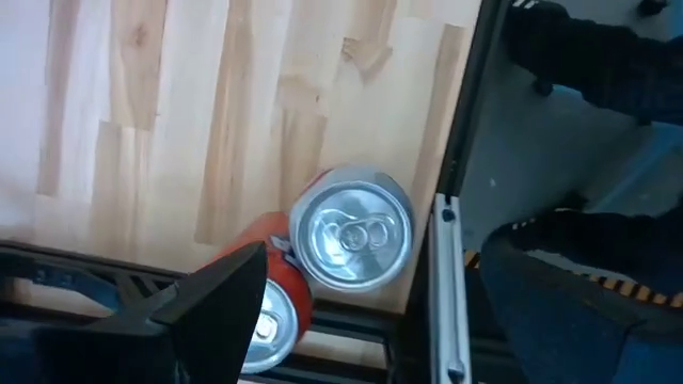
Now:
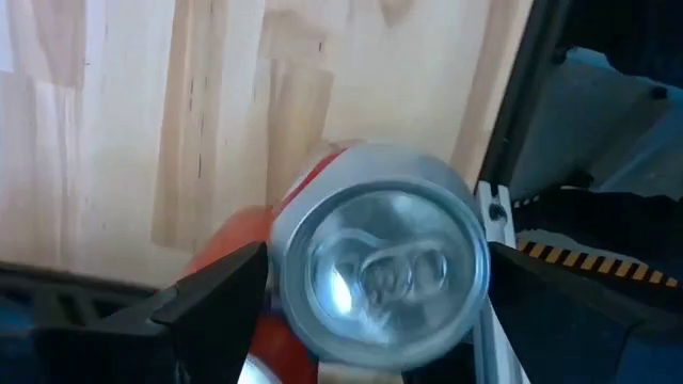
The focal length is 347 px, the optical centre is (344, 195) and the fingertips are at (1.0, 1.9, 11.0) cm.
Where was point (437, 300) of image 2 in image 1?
[383, 252]
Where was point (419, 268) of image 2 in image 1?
[372, 233]
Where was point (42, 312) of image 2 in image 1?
[121, 286]
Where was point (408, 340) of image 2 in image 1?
[368, 277]
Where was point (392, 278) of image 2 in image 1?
[357, 238]
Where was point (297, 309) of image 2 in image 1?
[303, 256]
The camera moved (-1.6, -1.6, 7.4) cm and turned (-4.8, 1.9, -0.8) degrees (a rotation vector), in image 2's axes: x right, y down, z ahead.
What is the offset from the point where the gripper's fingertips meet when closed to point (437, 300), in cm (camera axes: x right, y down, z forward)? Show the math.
Same point in image 1: (383, 252)
Lens distortion: small
Corrected for the turn = (383, 252) rotated by (4.8, -1.9, 0.8) degrees = (370, 223)
Parallax in y = 223 - 300 = -77 px
Pixels from centre = 223 - 195 = 28 px
Depth = (focal length * move down - pixels from centre * move ahead) / parallax = (347 * (-1.6) - 28 * 7.4) / (-77) = (-555.2 - 207.2) / (-77) = -762.4 / (-77) = 9.9 cm
Right of the camera = (x - centre x) * depth / focal length = (437 - 344) * 9.9 / 347 = 2.7 cm
Down from the camera = (y - centre y) * depth / focal length = (300 - 195) * 9.9 / 347 = 3.0 cm
From the fingertips = (right, down, depth) - fingertips = (2.7, 3.0, 9.9) - (1.0, 1.9, 11.0) = (1.7, 1.1, -1.1) cm
Is that point where the fingertips would close? yes
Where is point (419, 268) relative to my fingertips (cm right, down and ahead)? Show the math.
Same point in image 1: (372, 233)
Lens distortion: small
Corrected for the turn = (372, 233) rotated by (4.8, -1.9, 0.8) degrees = (360, 204)
Parallax in y = 204 - 268 = -64 px
Pixels from centre = 204 - 195 = 9 px
Depth = (focal length * move down - pixels from centre * move ahead) / parallax = (347 * (-1.6) - 9 * 7.4) / (-64) = (-555.2 - 66.6) / (-64) = -621.8 / (-64) = 9.7 cm
Right of the camera = (x - centre x) * depth / focal length = (419 - 344) * 9.7 / 347 = 2.1 cm
Down from the camera = (y - centre y) * depth / focal length = (268 - 195) * 9.7 / 347 = 2.0 cm
From the fingertips = (right, down, depth) - fingertips = (2.1, 2.0, 9.7) - (1.0, 1.9, 11.0) = (1.1, 0.1, -1.3) cm
Is that point where the fingertips would close? yes
